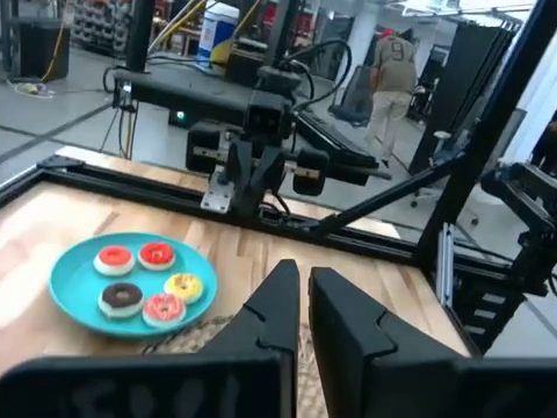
Could you work out the distance between the point at column 382, row 266 and the teal plate located at column 73, row 295? (in centimetres) -> 51.0 cm
Report the depth value at the teal plate located at column 73, row 295. (in centimetres) -> 43.5 cm
The point at column 193, row 186 vs the point at column 211, row 115: is the first one nearer the camera? Return a boolean. -> True
